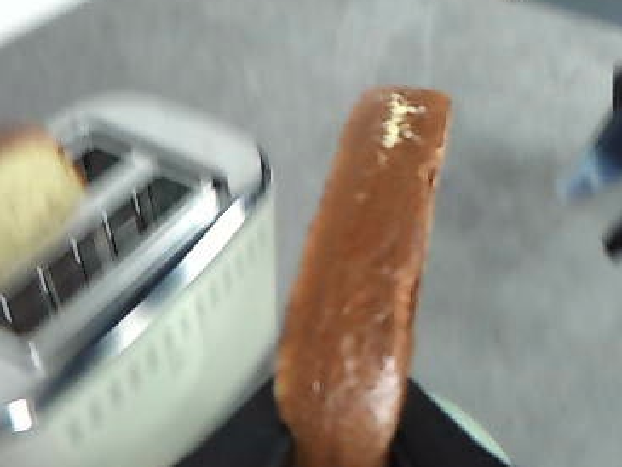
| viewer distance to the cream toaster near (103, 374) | 0.379 metres. |
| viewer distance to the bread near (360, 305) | 0.096 metres. |
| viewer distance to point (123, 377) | 0.397 metres. |
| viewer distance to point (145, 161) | 0.477 metres. |
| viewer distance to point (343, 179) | 0.112 metres. |
